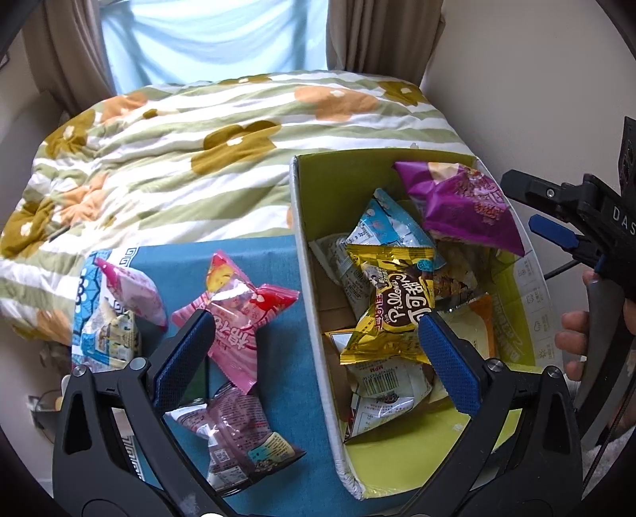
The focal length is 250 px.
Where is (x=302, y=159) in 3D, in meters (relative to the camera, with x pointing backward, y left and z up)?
(-0.222, 0.015, 0.079)

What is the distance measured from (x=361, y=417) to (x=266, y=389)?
0.378 ft

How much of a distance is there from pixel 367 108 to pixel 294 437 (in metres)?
0.90

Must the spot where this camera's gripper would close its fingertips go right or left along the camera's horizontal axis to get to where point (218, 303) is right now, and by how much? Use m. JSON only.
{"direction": "left", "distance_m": 0.093}

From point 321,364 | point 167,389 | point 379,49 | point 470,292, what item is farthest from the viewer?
point 379,49

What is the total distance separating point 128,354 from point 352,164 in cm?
31.3

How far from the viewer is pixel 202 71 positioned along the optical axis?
960 millimetres

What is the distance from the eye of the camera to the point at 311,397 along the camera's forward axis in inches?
9.09

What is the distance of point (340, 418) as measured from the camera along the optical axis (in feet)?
0.57

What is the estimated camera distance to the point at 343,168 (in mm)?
244

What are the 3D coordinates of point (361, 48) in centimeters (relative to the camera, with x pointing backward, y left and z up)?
(-90.6, -21.0, 94.9)

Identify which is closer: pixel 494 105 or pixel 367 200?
pixel 367 200

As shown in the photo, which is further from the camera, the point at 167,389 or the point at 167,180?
the point at 167,180

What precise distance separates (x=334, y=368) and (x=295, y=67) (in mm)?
1409

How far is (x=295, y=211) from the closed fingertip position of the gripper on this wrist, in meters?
0.09

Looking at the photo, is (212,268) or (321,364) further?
(212,268)

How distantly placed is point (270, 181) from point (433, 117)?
67.9 centimetres

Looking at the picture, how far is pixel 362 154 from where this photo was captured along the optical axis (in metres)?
0.24

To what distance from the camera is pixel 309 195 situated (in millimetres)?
253

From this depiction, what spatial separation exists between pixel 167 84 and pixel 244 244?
1.14m

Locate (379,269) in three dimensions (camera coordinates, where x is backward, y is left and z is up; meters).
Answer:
(-0.196, -0.050, -0.022)

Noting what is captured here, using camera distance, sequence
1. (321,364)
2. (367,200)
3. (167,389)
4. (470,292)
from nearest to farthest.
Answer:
1. (167,389)
2. (321,364)
3. (470,292)
4. (367,200)

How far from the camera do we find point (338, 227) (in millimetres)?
304

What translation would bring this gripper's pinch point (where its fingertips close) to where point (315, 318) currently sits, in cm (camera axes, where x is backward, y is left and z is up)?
(-2.3, 0.1, -1.4)

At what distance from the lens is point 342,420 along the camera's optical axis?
0.17 m

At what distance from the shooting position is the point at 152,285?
259 mm

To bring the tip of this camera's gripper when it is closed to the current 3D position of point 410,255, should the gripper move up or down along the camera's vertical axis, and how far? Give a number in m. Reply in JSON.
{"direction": "up", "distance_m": 0.023}
